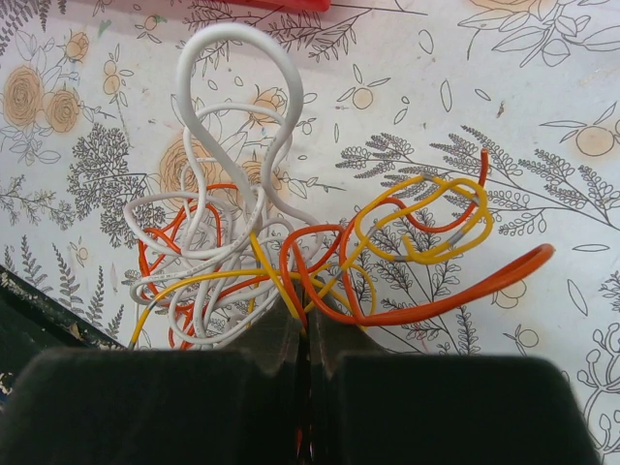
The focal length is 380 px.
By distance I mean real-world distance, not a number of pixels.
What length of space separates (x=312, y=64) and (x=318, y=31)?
0.59 inches

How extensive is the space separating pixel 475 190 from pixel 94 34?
0.231 metres

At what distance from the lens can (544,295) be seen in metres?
0.142

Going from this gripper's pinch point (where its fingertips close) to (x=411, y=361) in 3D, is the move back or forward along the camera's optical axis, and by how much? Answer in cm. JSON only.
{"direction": "back", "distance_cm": 11.6}

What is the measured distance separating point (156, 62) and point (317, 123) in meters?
0.104

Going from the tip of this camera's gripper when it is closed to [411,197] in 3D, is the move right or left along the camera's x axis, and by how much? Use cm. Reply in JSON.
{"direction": "right", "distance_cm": 4.3}

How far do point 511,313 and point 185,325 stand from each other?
0.477 feet

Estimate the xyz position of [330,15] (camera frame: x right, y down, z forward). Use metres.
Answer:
(0.009, -0.100, 0.171)

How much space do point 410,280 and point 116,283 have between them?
0.545ft

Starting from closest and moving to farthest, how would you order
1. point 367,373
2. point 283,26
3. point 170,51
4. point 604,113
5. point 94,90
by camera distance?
point 367,373 < point 604,113 < point 283,26 < point 170,51 < point 94,90

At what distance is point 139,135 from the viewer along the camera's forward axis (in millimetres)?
212

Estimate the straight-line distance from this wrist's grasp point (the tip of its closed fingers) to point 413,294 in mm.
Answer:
46

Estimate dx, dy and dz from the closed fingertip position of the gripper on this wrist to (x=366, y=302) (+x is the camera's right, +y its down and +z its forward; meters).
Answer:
(0.026, 0.010, 0.017)

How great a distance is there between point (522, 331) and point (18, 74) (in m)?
0.327

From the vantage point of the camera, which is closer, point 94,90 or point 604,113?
point 604,113

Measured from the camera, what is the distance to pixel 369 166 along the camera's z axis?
0.543ft

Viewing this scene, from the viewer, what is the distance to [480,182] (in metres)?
0.149

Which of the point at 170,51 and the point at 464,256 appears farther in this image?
the point at 170,51

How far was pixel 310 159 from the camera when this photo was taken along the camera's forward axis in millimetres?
175

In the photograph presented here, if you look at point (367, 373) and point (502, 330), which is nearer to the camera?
point (367, 373)

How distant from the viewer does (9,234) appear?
256 millimetres

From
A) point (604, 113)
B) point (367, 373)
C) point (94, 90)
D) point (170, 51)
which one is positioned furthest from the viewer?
point (94, 90)

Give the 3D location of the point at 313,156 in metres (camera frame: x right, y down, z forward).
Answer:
(0.001, -0.037, 0.175)

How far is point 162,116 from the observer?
20.6 centimetres

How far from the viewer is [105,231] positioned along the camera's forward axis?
22.3 centimetres

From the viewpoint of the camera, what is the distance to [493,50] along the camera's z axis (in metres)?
0.147

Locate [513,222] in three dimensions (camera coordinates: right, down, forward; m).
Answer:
(0.078, -0.006, 0.145)
